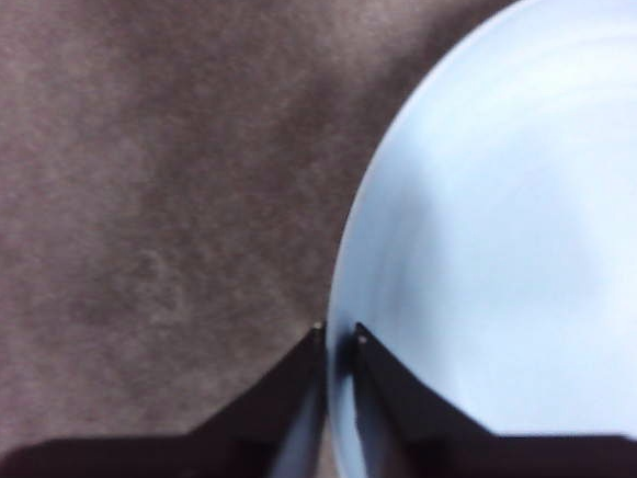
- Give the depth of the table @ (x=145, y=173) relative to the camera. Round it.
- The table @ (x=145, y=173) sits about 0.16m away.
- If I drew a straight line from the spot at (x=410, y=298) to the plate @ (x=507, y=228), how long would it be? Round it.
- I'd say 0.04m.
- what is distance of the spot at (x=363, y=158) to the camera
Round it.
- Roughly 0.16m.
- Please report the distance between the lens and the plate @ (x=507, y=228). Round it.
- About 0.15m.
